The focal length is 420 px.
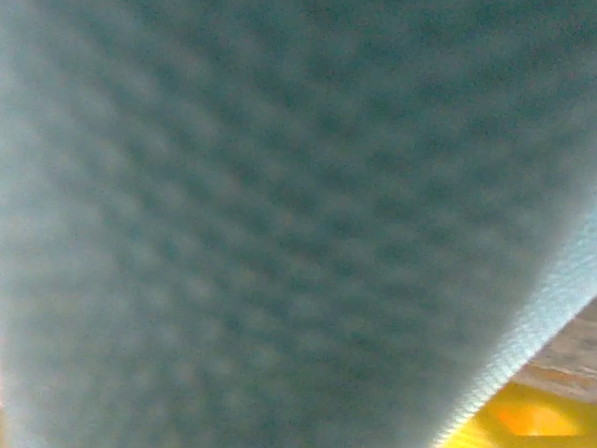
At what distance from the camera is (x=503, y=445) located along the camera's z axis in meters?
0.06

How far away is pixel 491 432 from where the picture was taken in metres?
0.06

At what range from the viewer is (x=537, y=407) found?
2.78 inches

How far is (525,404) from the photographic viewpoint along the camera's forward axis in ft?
0.23

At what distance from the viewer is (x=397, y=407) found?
0.07 m

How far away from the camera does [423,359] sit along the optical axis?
0.06 metres

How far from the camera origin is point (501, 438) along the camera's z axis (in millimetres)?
62

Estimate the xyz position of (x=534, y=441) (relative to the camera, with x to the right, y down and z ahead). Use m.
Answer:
(0.034, 0.031, 0.061)

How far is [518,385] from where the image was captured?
0.08m

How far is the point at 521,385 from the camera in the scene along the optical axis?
77 mm
